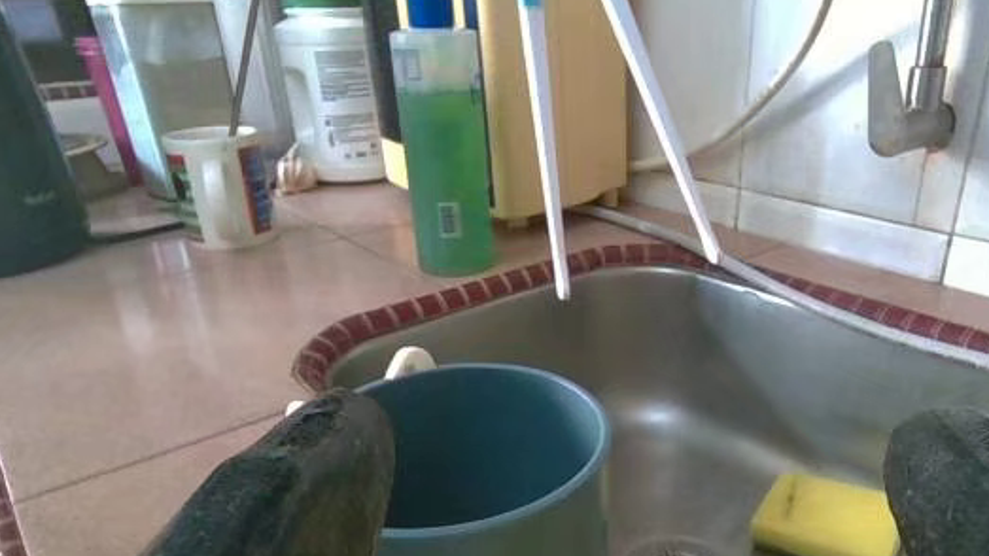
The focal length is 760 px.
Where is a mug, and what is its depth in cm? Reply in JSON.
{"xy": [218, 173], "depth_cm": 62.1}
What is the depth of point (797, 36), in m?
0.581
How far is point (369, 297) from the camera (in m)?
0.553
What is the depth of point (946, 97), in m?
0.513
